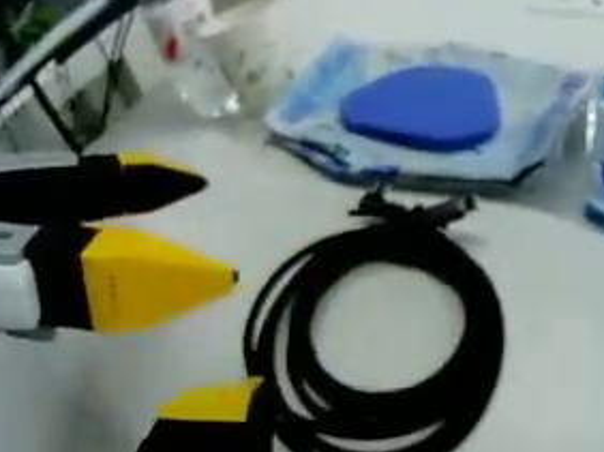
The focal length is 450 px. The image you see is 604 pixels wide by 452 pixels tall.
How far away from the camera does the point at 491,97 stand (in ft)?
0.784

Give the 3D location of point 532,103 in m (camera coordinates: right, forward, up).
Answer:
(0.126, 0.224, 0.069)

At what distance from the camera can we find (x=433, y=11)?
1.309ft

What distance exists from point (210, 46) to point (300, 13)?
10.87 inches

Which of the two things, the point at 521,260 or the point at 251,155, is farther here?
the point at 251,155

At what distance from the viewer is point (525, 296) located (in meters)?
0.163

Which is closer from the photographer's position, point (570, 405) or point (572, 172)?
point (570, 405)

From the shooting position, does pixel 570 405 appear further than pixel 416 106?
No

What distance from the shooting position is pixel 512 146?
8.14 inches

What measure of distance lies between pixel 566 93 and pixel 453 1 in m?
0.252

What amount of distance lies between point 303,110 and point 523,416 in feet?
0.829

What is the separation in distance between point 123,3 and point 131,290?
52.5 cm

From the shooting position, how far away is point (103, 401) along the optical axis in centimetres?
23.3

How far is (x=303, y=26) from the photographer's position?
0.515m

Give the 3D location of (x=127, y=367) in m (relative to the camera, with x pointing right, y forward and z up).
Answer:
(-0.107, 0.242, -0.079)

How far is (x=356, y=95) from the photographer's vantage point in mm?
301

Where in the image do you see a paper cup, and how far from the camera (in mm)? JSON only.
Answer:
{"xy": [245, 54], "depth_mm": 329}

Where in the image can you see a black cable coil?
(485, 337)

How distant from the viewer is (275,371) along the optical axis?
0.192 m
